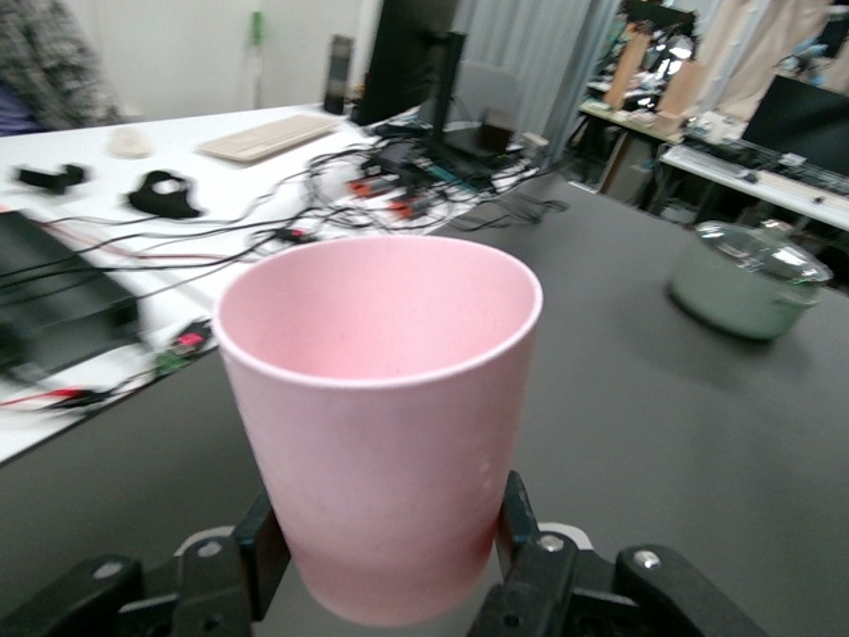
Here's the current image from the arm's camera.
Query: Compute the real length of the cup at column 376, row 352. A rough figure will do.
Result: 9 cm
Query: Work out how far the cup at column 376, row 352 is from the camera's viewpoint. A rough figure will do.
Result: 15 cm
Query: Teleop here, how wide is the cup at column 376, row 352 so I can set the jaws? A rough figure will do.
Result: 5 cm
